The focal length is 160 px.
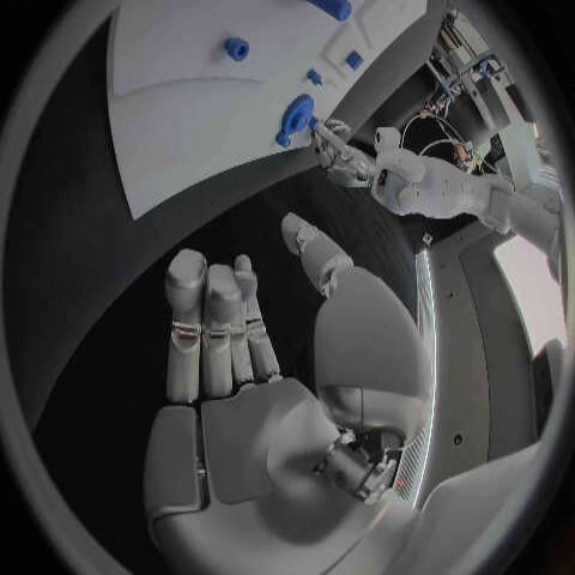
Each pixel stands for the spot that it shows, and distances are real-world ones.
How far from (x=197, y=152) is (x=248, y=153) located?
0.096 metres

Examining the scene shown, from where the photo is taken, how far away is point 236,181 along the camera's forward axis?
271 mm

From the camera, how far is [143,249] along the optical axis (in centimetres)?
17.8

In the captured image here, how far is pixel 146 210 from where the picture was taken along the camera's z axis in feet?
0.436

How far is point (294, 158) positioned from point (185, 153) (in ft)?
1.103

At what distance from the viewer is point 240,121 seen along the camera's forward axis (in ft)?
0.475

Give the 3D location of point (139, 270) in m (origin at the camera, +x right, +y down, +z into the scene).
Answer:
(-0.228, -0.021, 0.196)

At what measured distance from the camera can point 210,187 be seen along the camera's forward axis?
222mm

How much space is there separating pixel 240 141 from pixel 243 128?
0.058 feet

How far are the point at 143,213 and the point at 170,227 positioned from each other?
7.6cm

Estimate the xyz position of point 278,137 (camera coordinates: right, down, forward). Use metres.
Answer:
(-0.007, -0.192, 0.217)

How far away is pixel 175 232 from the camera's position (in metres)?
0.225

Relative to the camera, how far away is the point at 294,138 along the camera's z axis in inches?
10.65

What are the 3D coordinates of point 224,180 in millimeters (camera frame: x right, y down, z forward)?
(-97, -142, 238)

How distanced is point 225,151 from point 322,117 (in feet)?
0.792

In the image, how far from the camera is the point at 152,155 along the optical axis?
0.094 meters

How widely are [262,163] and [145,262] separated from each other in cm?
26.1

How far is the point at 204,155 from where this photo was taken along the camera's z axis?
0.483 feet
